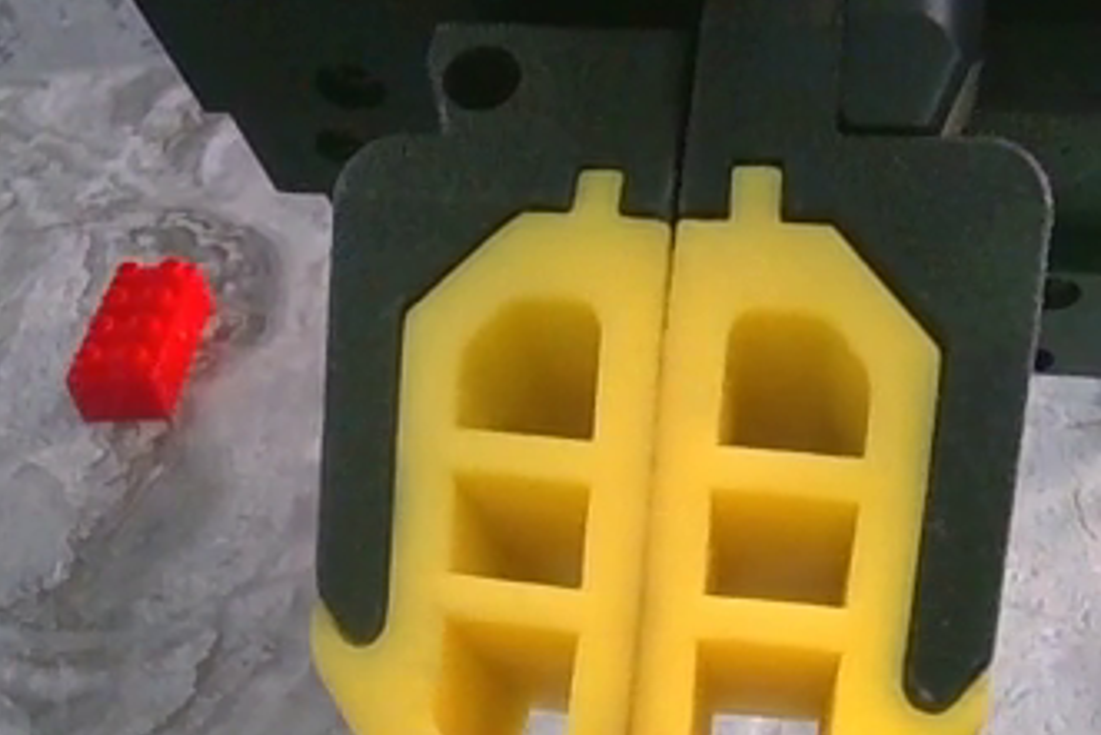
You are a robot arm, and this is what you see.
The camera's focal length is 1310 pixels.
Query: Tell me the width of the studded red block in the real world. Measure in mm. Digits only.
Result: 36
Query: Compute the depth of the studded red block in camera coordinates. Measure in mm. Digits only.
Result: 436
